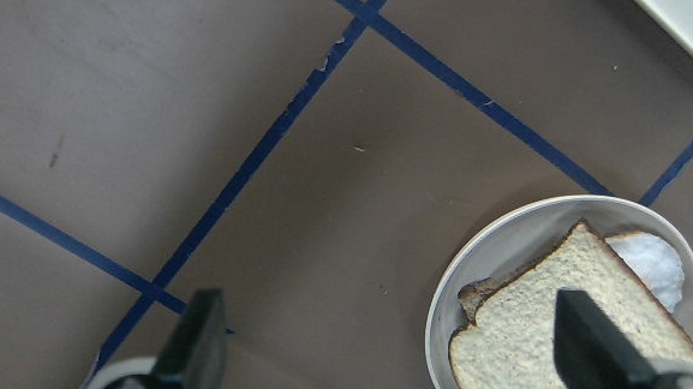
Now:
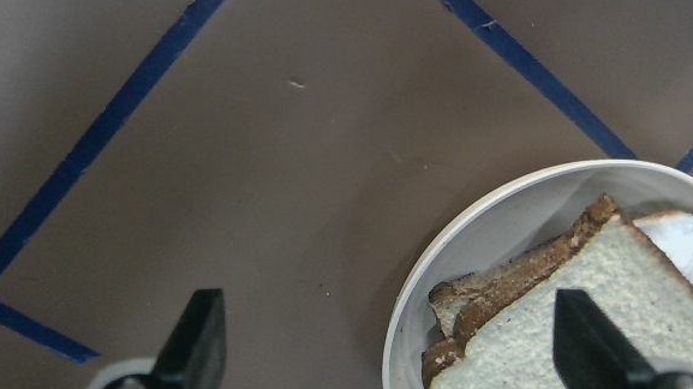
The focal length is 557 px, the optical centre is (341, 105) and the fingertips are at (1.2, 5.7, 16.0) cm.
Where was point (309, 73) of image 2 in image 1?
[367, 141]
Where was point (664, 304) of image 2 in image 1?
[629, 304]
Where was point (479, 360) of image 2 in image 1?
[487, 331]
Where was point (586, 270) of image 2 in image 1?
[565, 266]
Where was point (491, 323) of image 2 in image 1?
[495, 298]
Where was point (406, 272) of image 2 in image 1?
[440, 276]
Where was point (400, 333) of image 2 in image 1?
[438, 321]
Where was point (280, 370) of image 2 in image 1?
[354, 349]
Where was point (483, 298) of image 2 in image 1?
[494, 291]
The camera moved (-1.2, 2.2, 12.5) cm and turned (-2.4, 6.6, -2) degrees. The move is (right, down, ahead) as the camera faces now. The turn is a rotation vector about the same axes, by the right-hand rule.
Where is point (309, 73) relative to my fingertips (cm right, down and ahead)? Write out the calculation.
In image 1: (367, 141)
Lens distortion: small
Without the rotation = (367, 141) rotated by (2.4, -6.6, 2) degrees = (302, 117)
Disparity in y = 117 - 73 = 44 px
Pixels from centre = 117 - 105 = 12 px
Depth = (focal length × move down - pixels from centre × move ahead) / disparity = (557 × 2.2 - 12 × 12.5) / 44 = (1225.4 - 150) / 44 = 1075.4 / 44 = 24.4 cm
Right of the camera = (x - centre x) × depth / focal length = (309 - 341) × 24.4 / 557 = -1.4 cm
Down from the camera = (y - centre y) × depth / focal length = (73 - 105) × 24.4 / 557 = -1.4 cm
Offset = (right, down, depth) - fingertips = (-1.4, -1.4, 24.4) - (1.2, 5.7, 16.0) = (-2.6, -7.1, 8.4) cm
Between the fingers? no
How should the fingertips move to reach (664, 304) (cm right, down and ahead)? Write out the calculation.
In image 1: (629, 304)
Lens distortion: small
Without the rotation = (629, 304) rotated by (2.4, -6.6, 2) degrees = (543, 277)
Disparity in x = 543 - 664 = -121 px
Pixels from centre = 543 - 341 = 202 px
Depth = (focal length × move right - pixels from centre × move ahead) / disparity = (557 × (-1.2) - 202 × 12.5) / (-121) = (-668.4 - 2525) / (-121) = -3193.4 / (-121) = 26.4 cm
Right of the camera = (x - centre x) × depth / focal length = (664 - 341) × 26.4 / 557 = 15.3 cm
Down from the camera = (y - centre y) × depth / focal length = (304 - 105) × 26.4 / 557 = 9.4 cm
Offset = (right, down, depth) - fingertips = (15.3, 9.4, 26.4) - (1.2, 5.7, 16.0) = (14.1, 3.7, 10.4) cm
Between the fingers? no
